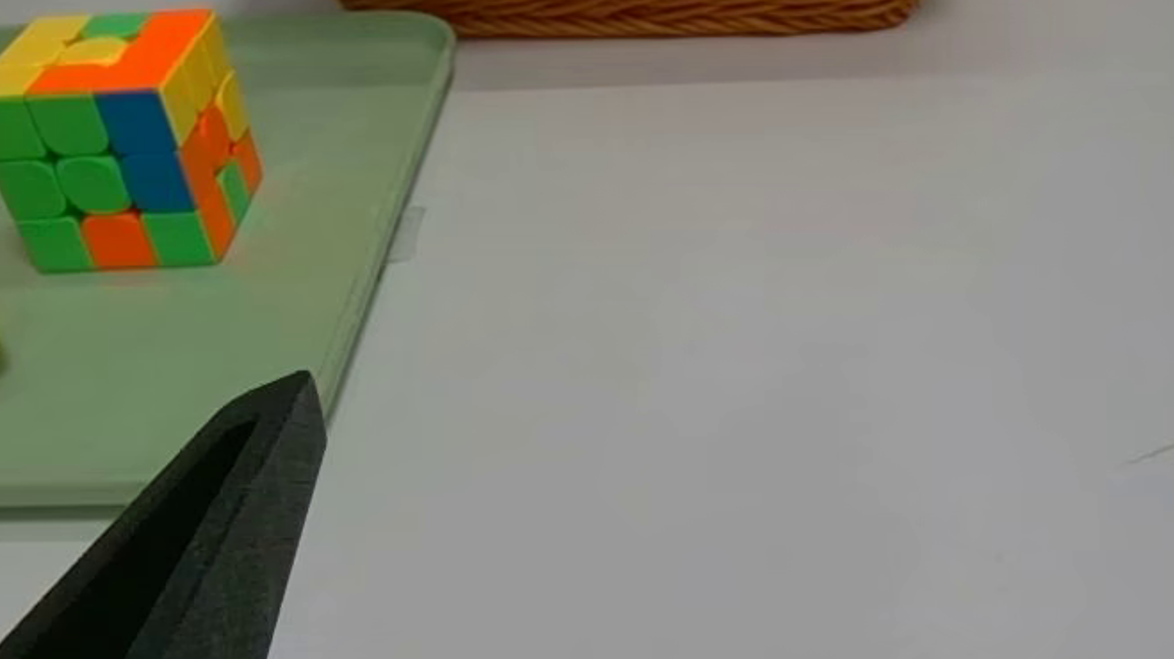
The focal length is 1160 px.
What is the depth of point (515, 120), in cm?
40.4
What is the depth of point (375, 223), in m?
0.340
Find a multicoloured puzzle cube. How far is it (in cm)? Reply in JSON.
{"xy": [100, 109], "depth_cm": 30.2}
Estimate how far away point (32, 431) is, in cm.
28.5
